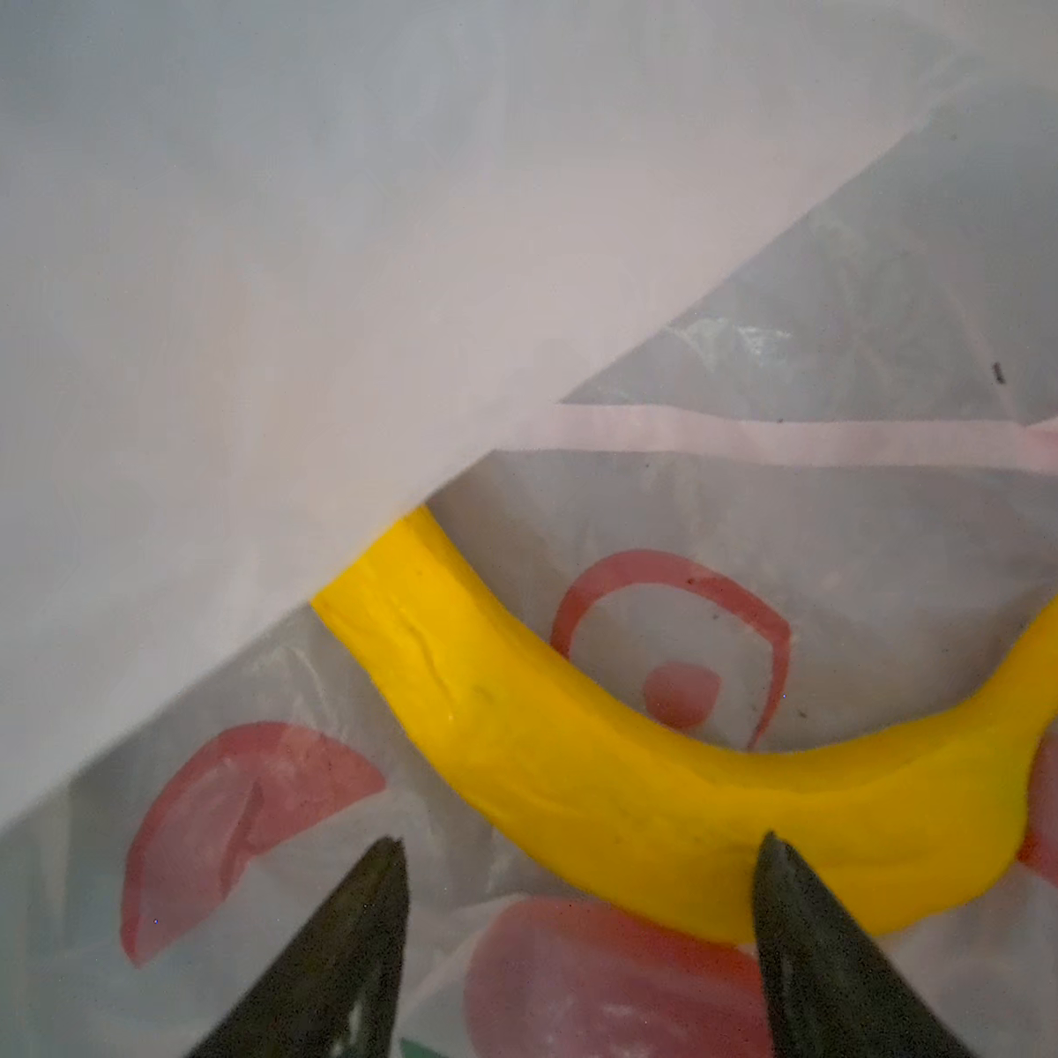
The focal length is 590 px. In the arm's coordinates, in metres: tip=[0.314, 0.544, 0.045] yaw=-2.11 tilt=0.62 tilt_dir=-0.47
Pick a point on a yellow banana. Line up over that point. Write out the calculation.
Yellow banana: pixel (687, 778)
Spot straight below the gripper: (581, 834)
Error right in the picture ≈ 0.020 m
Error up in the picture ≈ 0.010 m
Picture right, in the arm's axes = (cos(yaw), sin(yaw)) = (cos(-2.11), sin(-2.11)) = (-0.513, -0.858)
Picture up, in the arm's axes = (-sin(yaw), cos(yaw)) = (0.858, -0.513)
Move = error right × picture right + error up × picture up = 0.020 × (-0.513, -0.858) + 0.010 × (0.858, -0.513) = (-0.002, -0.022) m
Target = tip + move = (0.314, 0.544) + (-0.002, -0.022) = (0.312, 0.522) m
Length of the move = √((-0.002)² + (-0.022)²) = 0.022 m
Already lined up (within 0.02 m)? 0.022 ≥ 0.02, so no
